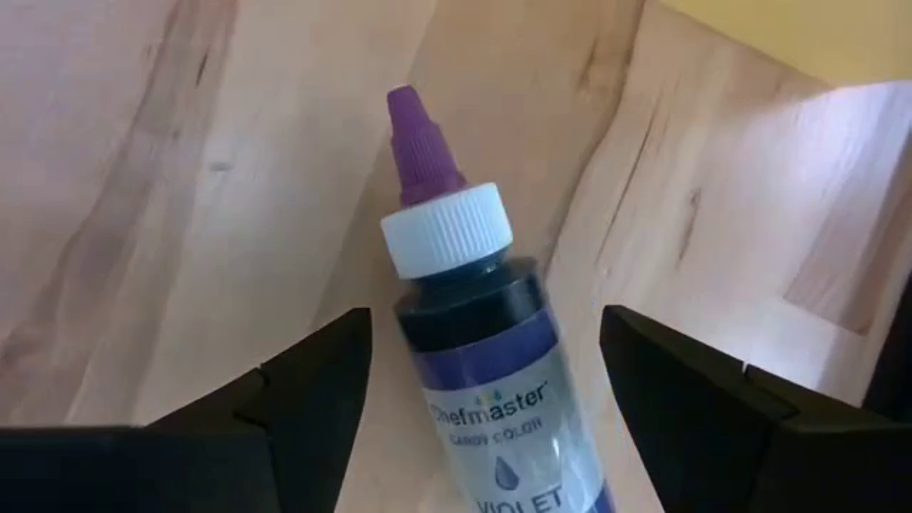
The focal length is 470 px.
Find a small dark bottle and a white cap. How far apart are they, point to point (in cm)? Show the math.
Small dark bottle: pixel (473, 314), depth ~ 9.2 cm
White cap: pixel (451, 230), depth ~ 9.3 cm
Offset in the image plane ~ 1.7 cm
Depth offset = 9.3 - 9.2 = 0.1 cm
Total distance = sqrt(offset in the image plane**2 + depth offset**2) = sqrt(1.7**2 + 0.1**2) = 1.7 cm
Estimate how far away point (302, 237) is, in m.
0.12
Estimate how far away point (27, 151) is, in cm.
10.2
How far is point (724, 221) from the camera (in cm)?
14.6
